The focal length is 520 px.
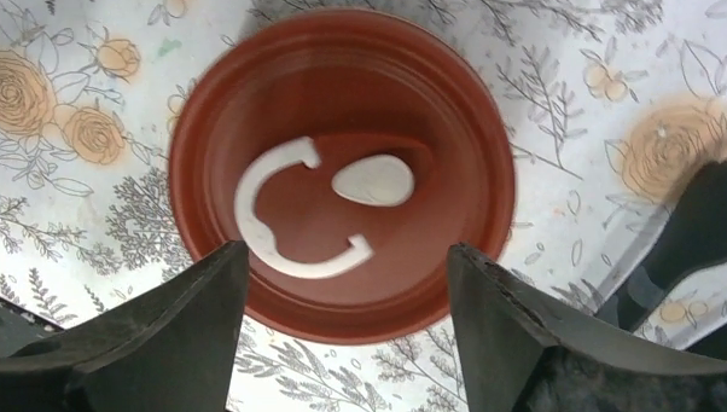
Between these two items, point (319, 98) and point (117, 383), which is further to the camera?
point (319, 98)

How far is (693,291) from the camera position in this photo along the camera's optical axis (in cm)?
24.0

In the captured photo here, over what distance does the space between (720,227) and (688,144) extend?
0.040 meters

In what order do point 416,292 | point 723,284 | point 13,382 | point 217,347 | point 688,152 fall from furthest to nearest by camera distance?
point 723,284, point 688,152, point 416,292, point 217,347, point 13,382

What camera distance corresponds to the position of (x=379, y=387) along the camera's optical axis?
0.277 metres

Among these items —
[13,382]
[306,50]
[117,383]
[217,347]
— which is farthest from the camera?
[306,50]

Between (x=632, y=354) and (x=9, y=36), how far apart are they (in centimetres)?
25.8

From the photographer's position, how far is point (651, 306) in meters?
0.210

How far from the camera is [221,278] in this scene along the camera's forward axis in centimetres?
11.8

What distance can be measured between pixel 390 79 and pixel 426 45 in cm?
1.4

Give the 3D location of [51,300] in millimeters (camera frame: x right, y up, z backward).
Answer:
(-166, -50, -273)

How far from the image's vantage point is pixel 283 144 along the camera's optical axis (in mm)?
164

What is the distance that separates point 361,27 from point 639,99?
12.6 centimetres

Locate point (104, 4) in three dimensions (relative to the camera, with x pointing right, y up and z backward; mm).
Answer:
(-108, 84, -210)

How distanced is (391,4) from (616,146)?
109mm

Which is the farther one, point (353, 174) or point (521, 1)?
point (521, 1)

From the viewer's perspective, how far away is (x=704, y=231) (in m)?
0.197

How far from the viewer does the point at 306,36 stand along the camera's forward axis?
0.151 metres

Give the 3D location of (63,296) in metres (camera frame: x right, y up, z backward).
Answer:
(-0.159, -0.048, -0.271)

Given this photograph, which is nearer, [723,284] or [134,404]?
[134,404]

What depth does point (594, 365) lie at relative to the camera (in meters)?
0.064

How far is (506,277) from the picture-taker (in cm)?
11.3

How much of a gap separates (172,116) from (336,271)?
4.30 inches
